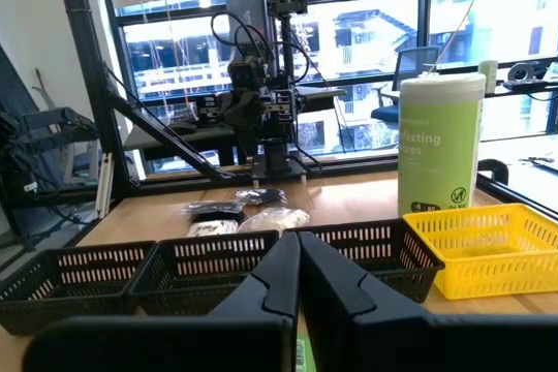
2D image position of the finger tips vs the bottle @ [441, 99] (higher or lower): lower
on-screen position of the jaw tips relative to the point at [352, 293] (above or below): above
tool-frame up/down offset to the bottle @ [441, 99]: 1 centimetre up
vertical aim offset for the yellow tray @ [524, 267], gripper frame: 13 centimetres down
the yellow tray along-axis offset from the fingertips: 19 centimetres
